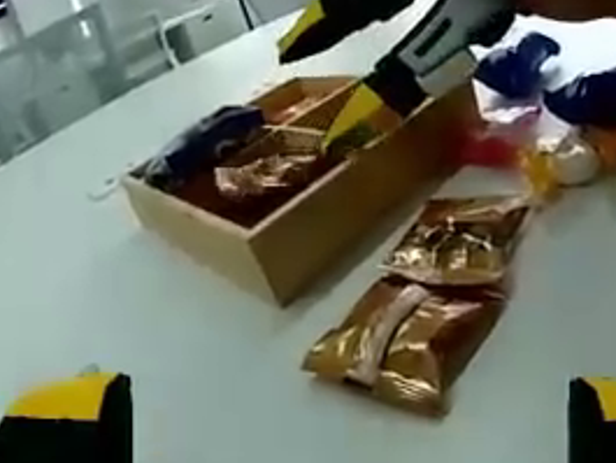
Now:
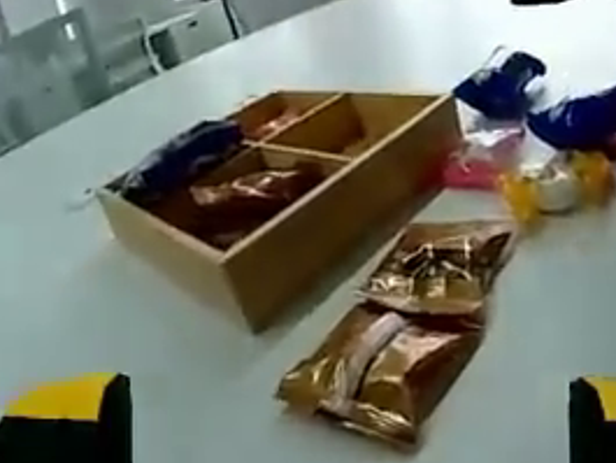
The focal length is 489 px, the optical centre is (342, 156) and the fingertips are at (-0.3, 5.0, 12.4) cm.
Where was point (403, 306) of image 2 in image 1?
[425, 278]
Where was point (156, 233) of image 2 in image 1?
[182, 216]
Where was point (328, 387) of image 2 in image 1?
[354, 357]
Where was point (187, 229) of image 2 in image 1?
[212, 209]
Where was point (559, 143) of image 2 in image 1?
[574, 119]
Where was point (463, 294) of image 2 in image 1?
[484, 265]
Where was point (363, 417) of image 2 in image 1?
[388, 385]
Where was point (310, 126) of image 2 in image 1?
[329, 109]
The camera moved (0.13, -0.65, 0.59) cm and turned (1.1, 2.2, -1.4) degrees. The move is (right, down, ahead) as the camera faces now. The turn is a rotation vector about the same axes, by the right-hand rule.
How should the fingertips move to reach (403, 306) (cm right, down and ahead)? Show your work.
Match in image 1: (425, 278)
Lens distortion: too large to triangulate
Depth by eye ~ 21.1 cm
Right of the camera ~ 2.7 cm
Down from the camera ~ 6.8 cm
From the fingertips = (right, down, depth) - fingertips = (2.7, 6.8, 21.1) - (-0.3, 5.0, 12.4) = (3.0, 1.8, 8.7) cm
Is that point where the fingertips would close? no
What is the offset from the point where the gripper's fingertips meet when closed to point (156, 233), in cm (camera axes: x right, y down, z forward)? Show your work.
Match in image 1: (182, 216)
Lens distortion: too large to triangulate
Depth by eye ~ 27.3 cm
Right of the camera ~ -11.1 cm
Down from the camera ~ 4.6 cm
From the fingertips = (right, down, depth) - fingertips = (-11.1, 4.6, 27.3) - (-0.3, 5.0, 12.4) = (-10.8, -0.4, 14.9) cm
Is that point where the fingertips would close? no
